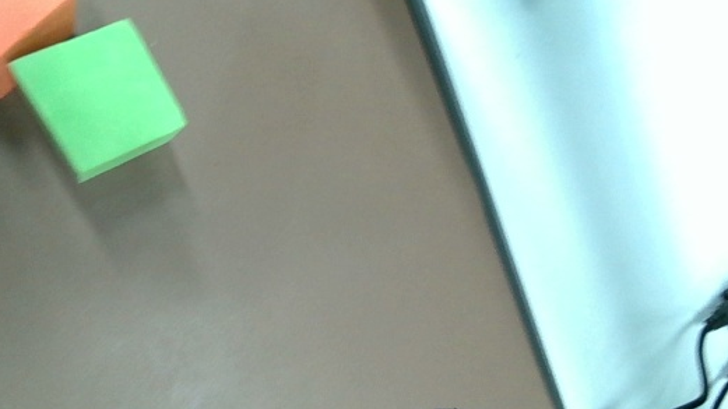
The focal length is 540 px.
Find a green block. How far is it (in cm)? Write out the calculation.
Pixel: (98, 90)
Edge pixels: (45, 124), (157, 68)
Span in pixels = √((157 - 45)² + (124 - 68)²) = 125 px
Actual span ≈ 6.0 cm
Distance = focal length × actual span / span in pixels = 540 × 6.0 / 125 = 25.9 cm
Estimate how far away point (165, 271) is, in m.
0.327
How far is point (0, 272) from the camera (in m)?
0.293
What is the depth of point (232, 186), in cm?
34.5
